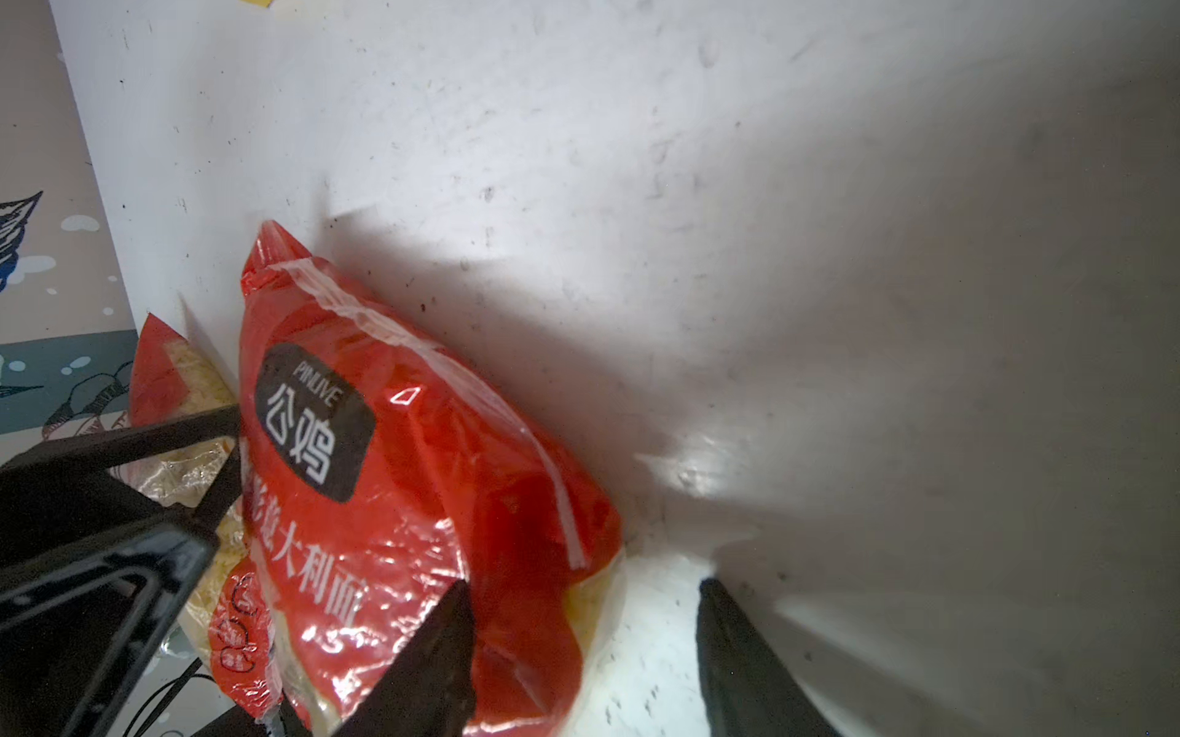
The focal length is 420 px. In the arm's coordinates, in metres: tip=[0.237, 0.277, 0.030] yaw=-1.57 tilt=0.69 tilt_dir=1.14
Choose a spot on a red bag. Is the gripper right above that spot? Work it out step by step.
Red bag: pixel (407, 489)
Spot straight below the gripper: (583, 598)
Gap right in the image ≈ -0.035 m
Gap up in the image ≈ 0.023 m
Image right, in the arm's axes = (cos(yaw), sin(yaw)) = (cos(-1.57), sin(-1.57)) = (0.001, -1.000)
Image up, in the arm's axes = (-sin(yaw), cos(yaw)) = (1.000, 0.001)
Move = gap right × image right + gap up × image up = -0.035 × (0.001, -1.000) + 0.023 × (1.000, 0.001) = (0.023, 0.035) m
New position = tip + move = (0.237, 0.277) + (0.023, 0.035) = (0.260, 0.312) m
Distance to move = √(0.023² + 0.035²) = 0.042 m
Lined up (within 0.02 m)? 0.042 ≥ 0.02, so no
